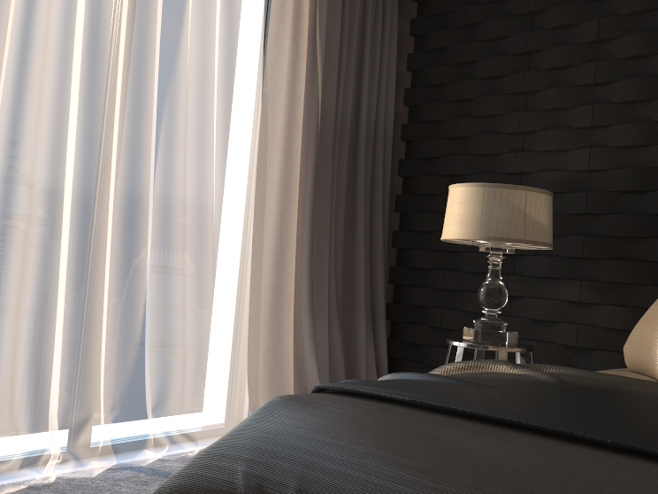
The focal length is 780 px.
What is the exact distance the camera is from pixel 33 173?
283cm

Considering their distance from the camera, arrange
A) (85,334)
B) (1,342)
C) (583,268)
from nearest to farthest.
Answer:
(1,342) < (85,334) < (583,268)

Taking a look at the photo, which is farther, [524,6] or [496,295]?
[524,6]

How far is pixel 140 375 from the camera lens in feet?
10.4

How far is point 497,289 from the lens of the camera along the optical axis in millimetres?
3122

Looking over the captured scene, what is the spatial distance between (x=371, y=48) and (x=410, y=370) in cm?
176

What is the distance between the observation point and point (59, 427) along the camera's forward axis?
9.90 feet

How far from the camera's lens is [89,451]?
3.02 metres

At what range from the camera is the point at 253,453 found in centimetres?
155

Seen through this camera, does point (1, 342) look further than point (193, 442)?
No

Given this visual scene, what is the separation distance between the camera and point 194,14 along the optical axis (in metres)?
3.38

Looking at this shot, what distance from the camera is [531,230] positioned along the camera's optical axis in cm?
298

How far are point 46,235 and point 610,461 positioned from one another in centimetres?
226

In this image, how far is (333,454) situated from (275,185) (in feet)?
8.01

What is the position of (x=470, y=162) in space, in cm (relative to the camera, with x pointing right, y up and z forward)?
(73, 43, 394)

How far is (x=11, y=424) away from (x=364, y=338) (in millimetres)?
1754

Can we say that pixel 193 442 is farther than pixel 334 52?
No

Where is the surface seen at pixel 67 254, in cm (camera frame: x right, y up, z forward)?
(-97, -3, 302)

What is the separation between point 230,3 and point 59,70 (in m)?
0.94

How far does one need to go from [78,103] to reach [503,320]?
2095 millimetres

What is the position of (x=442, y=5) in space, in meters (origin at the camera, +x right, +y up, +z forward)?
(0.62, 1.31, 4.15)

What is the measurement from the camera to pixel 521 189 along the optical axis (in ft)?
9.77

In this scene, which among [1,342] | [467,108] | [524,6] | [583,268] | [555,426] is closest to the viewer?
[555,426]
